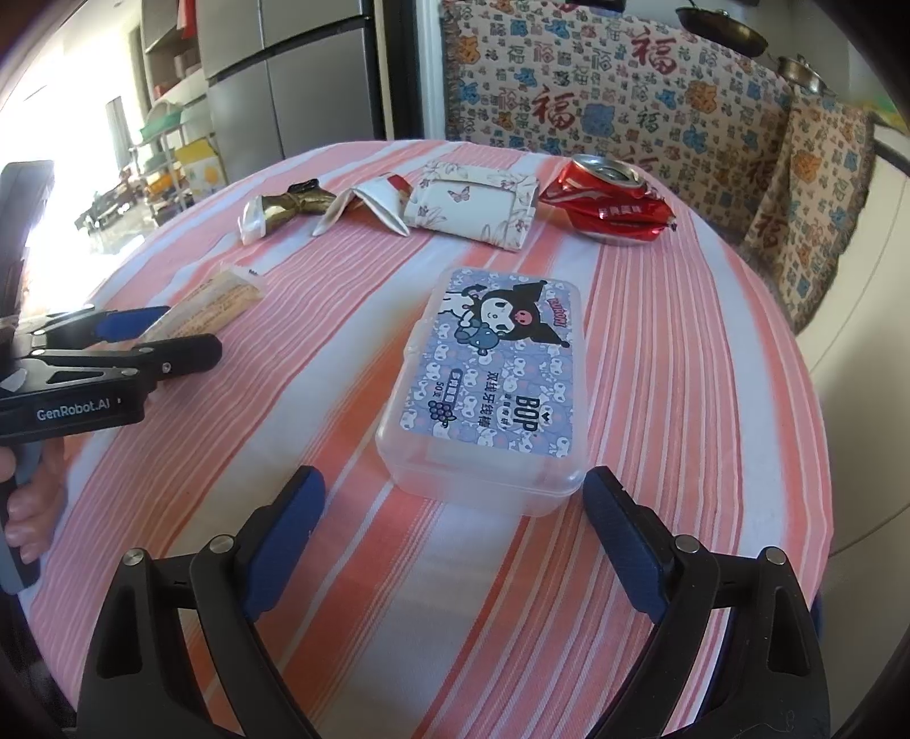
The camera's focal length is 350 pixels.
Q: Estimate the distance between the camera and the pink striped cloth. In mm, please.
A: 85
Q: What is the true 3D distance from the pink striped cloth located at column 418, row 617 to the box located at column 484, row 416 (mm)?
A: 63
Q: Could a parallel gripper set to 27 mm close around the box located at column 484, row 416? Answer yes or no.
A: No.
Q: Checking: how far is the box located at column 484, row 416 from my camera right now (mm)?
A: 95
